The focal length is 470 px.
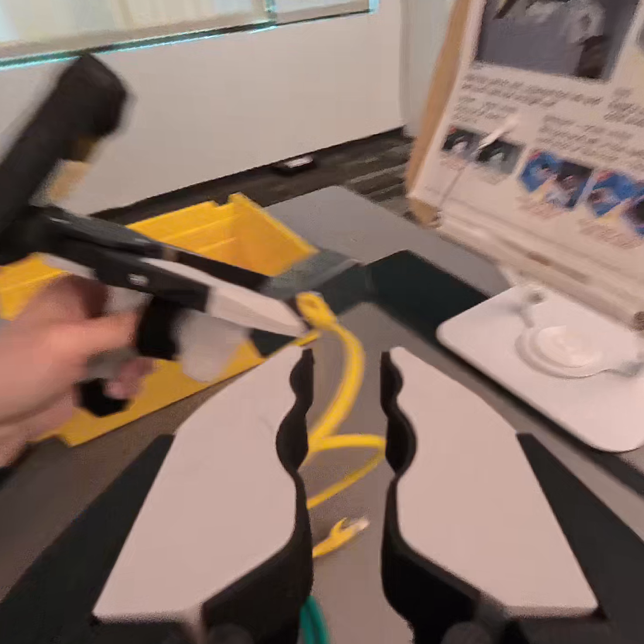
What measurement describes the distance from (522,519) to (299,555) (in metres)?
0.036

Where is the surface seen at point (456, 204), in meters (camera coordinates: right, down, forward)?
(0.117, -0.098, 0.413)

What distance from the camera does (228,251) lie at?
2.104 ft

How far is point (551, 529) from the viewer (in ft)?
0.226

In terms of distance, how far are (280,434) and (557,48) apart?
0.369 meters

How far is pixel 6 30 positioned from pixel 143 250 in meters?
2.773

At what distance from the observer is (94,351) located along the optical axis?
0.269 metres

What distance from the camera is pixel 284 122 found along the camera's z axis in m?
3.173

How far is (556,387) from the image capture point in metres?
0.426

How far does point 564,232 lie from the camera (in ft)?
1.100

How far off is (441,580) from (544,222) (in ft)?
1.116

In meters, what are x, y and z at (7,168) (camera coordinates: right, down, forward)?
(-0.155, -0.074, 0.258)

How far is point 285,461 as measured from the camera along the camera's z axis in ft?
0.310

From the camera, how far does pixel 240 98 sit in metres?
2.978

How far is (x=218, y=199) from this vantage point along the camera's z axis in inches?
115.52

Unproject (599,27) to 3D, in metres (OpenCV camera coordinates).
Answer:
(0.181, -0.187, 0.319)
